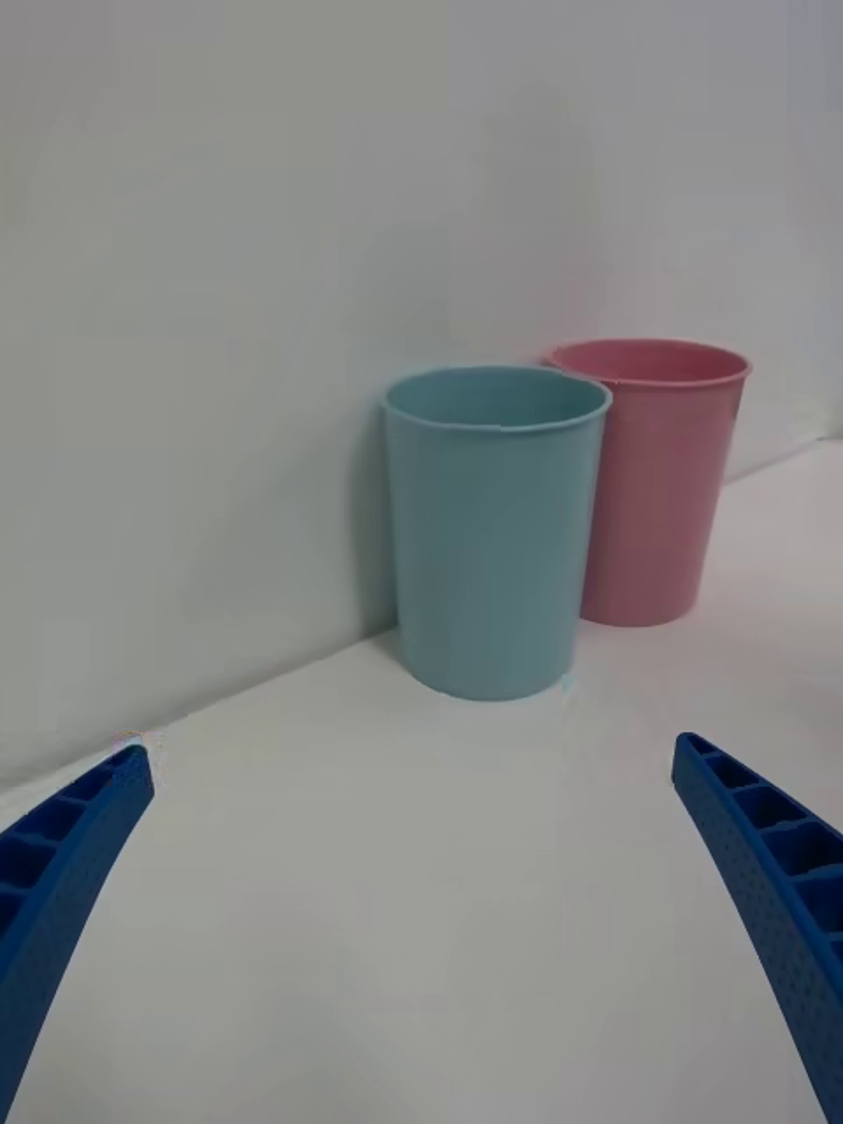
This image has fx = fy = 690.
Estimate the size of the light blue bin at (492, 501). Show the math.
Real size ≈ 26.7 cm
Edges: (497, 367), (497, 699)
Size in pixels = 699 - 367 = 332 px
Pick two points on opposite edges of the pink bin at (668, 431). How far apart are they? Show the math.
Real size ≈ 26.8 cm
Edges: (647, 339), (647, 624)
Size in pixels = 624 - 339 = 285 px
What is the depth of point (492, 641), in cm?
51.4
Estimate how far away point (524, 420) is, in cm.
57.1
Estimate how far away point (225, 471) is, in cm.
48.7
